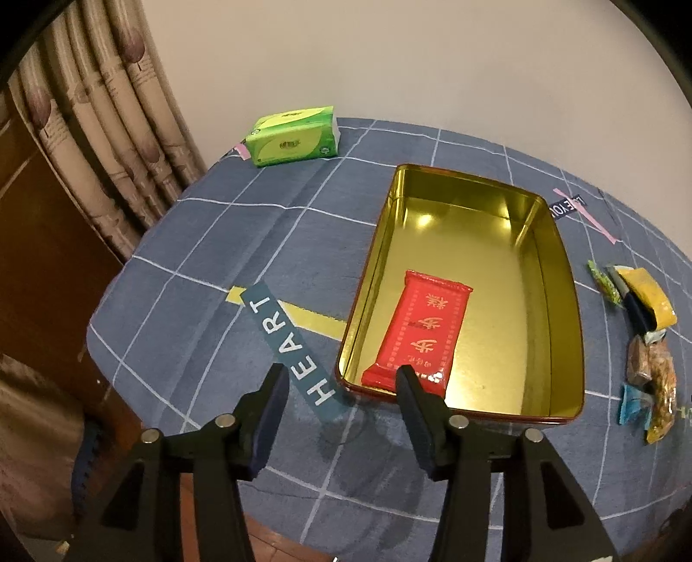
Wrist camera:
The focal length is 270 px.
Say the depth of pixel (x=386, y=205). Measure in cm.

21.8 cm.

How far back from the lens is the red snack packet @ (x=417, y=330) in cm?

19.3 cm.

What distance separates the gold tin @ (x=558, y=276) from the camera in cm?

18.5 cm.

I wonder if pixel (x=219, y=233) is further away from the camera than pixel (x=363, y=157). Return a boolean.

False

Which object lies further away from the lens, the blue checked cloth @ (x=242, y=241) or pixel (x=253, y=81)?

Pixel (x=253, y=81).

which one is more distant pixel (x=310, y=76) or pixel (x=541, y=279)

Pixel (x=310, y=76).

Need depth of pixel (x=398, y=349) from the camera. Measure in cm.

18.7 cm.

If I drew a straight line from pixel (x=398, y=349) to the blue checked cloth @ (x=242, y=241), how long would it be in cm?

20.7 cm.

